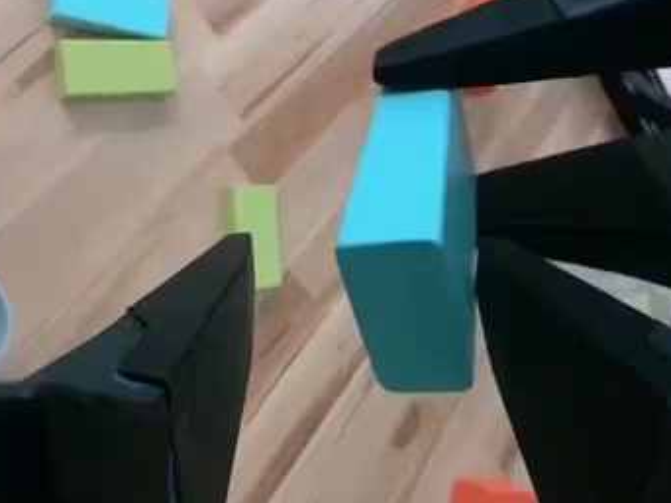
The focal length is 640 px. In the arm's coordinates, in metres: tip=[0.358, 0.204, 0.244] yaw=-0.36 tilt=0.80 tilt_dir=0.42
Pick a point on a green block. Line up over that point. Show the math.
Green block: at (110, 67)
Where the gripper would land: (43, 273)
Offset right in the image ~ 0.023 m
Offset up in the image ~ 0.107 m
Image right, in the arm's axes = (cos(yaw), sin(yaw)) = (cos(-0.36), sin(-0.36)) = (0.936, -0.352)
Image up, in the arm's axes = (-sin(yaw), cos(yaw)) = (0.352, 0.936)
Move = offset right * image right + offset up * image up = 0.023 * (0.936, -0.352) + 0.107 * (0.352, 0.936) = (0.059, 0.092) m
New position = tip + move = (0.358, 0.204) + (0.059, 0.092) = (0.417, 0.296) m
Length of the move = sqrt(0.059**2 + 0.092**2) = 0.109 m
Lined up already (within 0.02 m)? 0.109 >= 0.02, so no
